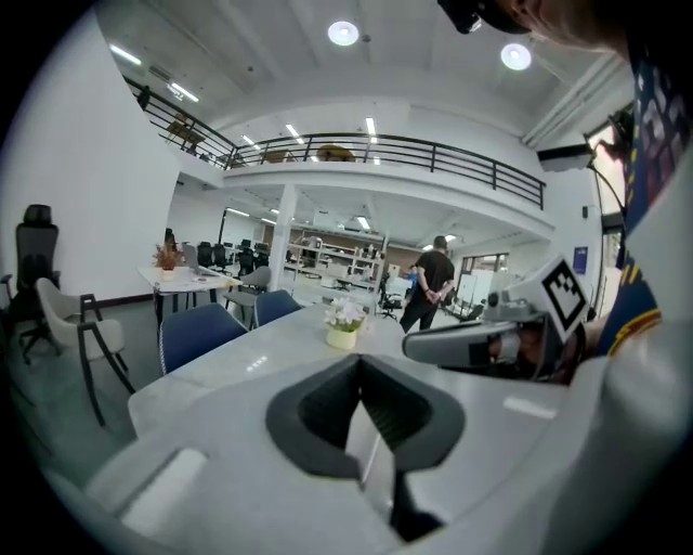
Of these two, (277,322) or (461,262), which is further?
(461,262)

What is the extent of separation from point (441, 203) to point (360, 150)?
6.469ft

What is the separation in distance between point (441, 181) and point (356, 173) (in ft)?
4.81

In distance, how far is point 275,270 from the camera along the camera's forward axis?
10.234 ft

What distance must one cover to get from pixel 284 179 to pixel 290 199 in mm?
515

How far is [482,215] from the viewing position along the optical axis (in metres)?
2.43

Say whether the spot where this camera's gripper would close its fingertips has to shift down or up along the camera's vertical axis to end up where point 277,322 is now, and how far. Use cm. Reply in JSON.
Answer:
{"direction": "down", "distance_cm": 17.9}

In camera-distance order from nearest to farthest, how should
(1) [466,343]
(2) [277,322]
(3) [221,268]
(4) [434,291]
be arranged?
(1) [466,343] < (2) [277,322] < (4) [434,291] < (3) [221,268]

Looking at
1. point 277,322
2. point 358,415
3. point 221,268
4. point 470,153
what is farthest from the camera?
point 221,268

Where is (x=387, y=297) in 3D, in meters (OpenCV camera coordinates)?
(0.917, 0.572, 4.291)

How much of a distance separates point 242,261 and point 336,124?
4801 mm

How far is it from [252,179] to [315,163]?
5.514 ft

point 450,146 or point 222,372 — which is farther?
point 450,146

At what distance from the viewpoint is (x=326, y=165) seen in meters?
2.66

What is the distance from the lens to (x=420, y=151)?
264.7cm

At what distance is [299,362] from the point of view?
50.9 cm

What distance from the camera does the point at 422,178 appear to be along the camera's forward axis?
7.812 feet

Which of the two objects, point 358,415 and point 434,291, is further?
point 434,291

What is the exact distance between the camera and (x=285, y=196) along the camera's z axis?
9.805ft

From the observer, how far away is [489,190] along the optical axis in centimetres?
219.9

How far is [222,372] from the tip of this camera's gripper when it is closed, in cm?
50.7

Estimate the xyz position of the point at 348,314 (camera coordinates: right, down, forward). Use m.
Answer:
(-0.018, 0.153, 0.636)

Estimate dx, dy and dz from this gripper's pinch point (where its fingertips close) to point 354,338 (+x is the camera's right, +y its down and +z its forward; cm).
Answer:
(0.0, 21.6, 56.7)

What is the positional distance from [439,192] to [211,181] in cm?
516.0

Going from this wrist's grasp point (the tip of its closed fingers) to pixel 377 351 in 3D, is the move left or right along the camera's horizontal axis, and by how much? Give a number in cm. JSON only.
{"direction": "right", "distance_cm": 10.2}

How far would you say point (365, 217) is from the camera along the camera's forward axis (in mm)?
4386

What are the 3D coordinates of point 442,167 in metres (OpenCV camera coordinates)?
(1.749, -2.128, 2.621)
